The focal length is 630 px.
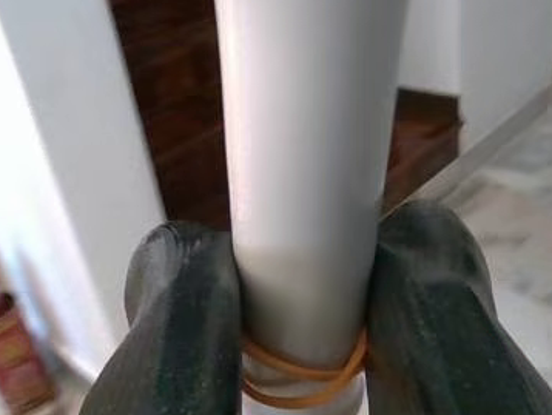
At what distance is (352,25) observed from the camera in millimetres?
64

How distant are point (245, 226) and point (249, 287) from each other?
1.0cm

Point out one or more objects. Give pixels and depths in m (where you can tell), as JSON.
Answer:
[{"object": "orange rubber band", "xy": [298, 398]}, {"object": "white broom handle", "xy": [306, 204], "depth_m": 0.076}]

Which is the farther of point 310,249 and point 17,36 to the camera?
point 17,36

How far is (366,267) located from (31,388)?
1.167 metres

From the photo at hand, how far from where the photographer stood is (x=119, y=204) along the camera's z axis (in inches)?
35.62

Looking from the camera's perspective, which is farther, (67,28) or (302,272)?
(67,28)

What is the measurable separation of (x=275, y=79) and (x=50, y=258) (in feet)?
3.235

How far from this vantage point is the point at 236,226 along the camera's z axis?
84mm

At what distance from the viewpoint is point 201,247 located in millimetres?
82

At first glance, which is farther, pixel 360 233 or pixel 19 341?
pixel 19 341

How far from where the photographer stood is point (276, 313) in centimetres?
8.7

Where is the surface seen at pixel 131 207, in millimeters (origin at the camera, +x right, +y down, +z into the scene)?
(-212, 0, 918)

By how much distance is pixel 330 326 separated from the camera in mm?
87

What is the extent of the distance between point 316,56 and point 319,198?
1.7cm

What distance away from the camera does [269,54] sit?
0.067 m

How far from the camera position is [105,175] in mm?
879

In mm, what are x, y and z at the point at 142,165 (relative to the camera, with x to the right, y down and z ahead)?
(-195, -61, 913)
